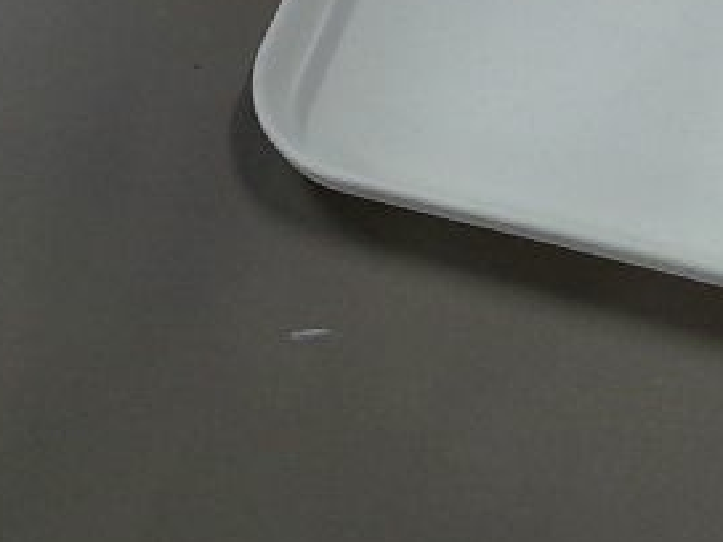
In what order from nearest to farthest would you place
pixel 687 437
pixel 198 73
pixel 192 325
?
pixel 687 437
pixel 192 325
pixel 198 73

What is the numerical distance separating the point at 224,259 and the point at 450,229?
5.6cm

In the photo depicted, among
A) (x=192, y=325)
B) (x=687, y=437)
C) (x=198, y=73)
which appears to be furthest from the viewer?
(x=198, y=73)

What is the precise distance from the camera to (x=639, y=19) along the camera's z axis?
32.6cm

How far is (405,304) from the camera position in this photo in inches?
11.75

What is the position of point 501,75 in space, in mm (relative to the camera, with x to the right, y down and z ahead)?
(36, -51, 323)

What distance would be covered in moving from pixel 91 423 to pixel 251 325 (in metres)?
0.045

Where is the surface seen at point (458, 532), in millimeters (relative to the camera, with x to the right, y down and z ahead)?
(20, 56, 274)

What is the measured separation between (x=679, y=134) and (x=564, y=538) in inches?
4.05

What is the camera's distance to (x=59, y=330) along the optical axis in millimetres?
305

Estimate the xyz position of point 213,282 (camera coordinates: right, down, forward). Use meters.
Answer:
(-0.037, 0.003, 0.306)

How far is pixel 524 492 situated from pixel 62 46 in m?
0.179

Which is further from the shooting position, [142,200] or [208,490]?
[142,200]

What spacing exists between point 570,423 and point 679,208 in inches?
2.32

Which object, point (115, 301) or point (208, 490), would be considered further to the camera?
point (115, 301)

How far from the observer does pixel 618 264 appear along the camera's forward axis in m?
0.298

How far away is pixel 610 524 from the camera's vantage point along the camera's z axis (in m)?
0.272

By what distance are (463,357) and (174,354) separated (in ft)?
0.226

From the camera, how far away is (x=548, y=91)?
1.049ft

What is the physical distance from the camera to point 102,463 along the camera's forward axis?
0.288 m

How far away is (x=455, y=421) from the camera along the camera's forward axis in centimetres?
28.5

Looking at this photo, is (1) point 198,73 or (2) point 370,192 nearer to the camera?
(2) point 370,192

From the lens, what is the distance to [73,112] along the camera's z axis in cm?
33.5
